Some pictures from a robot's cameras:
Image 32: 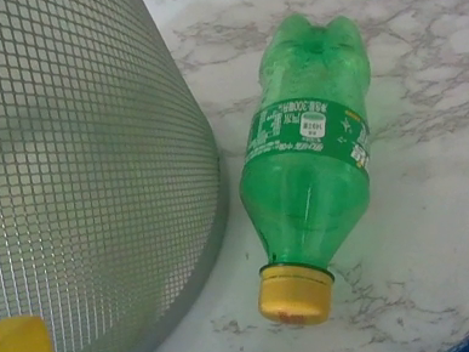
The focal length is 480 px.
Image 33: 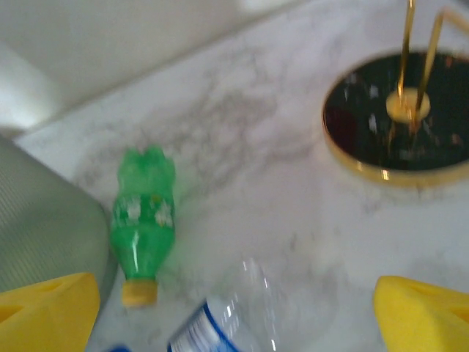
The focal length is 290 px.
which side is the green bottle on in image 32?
Right.
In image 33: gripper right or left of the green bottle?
Right.
